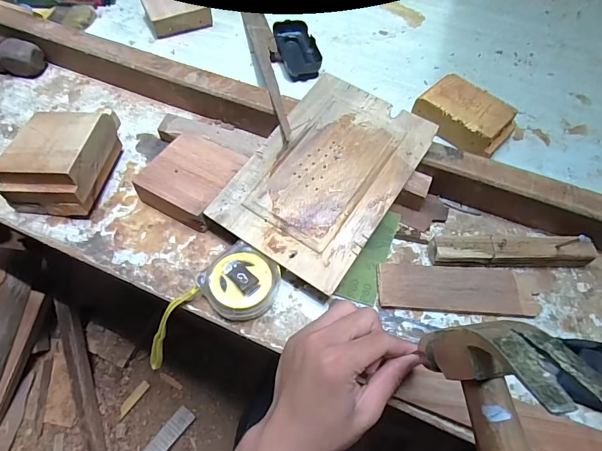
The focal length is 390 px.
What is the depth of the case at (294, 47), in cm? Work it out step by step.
Opposite edges: (288, 19), (305, 81)
Real span ≈ 9.5 cm
Span in pixels = √((305 - 288)² + (81 - 19)²) = 64 px
Distance = focal length · real span / span in pixels = 390 · 9.5 / 64 = 57.9 cm
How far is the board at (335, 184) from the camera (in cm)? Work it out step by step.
Opposite edges: (375, 96), (269, 257)
Real span ≈ 20.1 cm
Span in pixels = √((375 - 269)² + (257 - 96)²) = 193 px
Distance = focal length · real span / span in pixels = 390 · 20.1 / 193 = 40.6 cm
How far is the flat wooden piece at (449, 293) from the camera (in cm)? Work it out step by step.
Opposite edges: (377, 284), (532, 294)
Real span ≈ 15.1 cm
Span in pixels = √((532 - 377)² + (294 - 284)²) = 155 px
Distance = focal length · real span / span in pixels = 390 · 15.1 / 155 = 38.0 cm
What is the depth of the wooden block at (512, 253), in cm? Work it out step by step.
Opposite edges: (428, 251), (597, 252)
Real span ≈ 17.2 cm
Span in pixels = √((597 - 428)² + (252 - 251)²) = 169 px
Distance = focal length · real span / span in pixels = 390 · 17.2 / 169 = 39.7 cm
